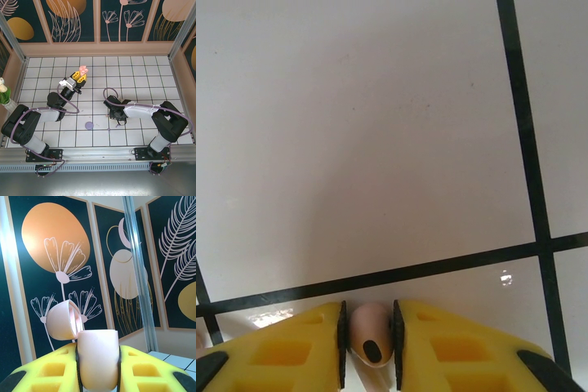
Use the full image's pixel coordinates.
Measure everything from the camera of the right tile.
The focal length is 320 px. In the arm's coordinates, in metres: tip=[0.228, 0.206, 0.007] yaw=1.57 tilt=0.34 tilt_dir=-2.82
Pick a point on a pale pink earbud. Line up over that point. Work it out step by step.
Pale pink earbud: at (370, 342)
Where the gripper would land: (370, 318)
Error right in the image ≈ 0.001 m
Error up in the image ≈ -0.003 m
Image right, in the arm's axes = (cos(yaw), sin(yaw)) = (cos(1.57), sin(1.57)) = (0.001, 1.000)
Image up, in the arm's axes = (-sin(yaw), cos(yaw)) = (-1.000, 0.001)
Move = error right * image right + error up * image up = 0.001 * (0.001, 1.000) + (-0.003) * (-1.000, 0.001) = (0.003, 0.001) m
New position = tip + move = (0.228, 0.206) + (0.003, 0.001) = (0.231, 0.207) m
Distance to move = sqrt(0.003^2 + 0.001^2) = 0.003 m
Lined up to begin with (within 0.02 m)? 0.003 < 0.02, so yes
